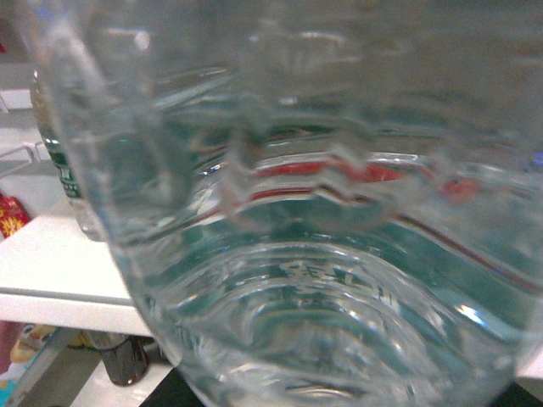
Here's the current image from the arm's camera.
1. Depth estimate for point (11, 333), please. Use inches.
21.9 in
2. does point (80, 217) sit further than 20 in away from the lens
no
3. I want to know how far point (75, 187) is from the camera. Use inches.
14.5 in
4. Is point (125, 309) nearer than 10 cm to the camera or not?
no
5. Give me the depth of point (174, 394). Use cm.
7.6 cm
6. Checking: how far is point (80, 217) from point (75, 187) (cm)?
4.5 cm
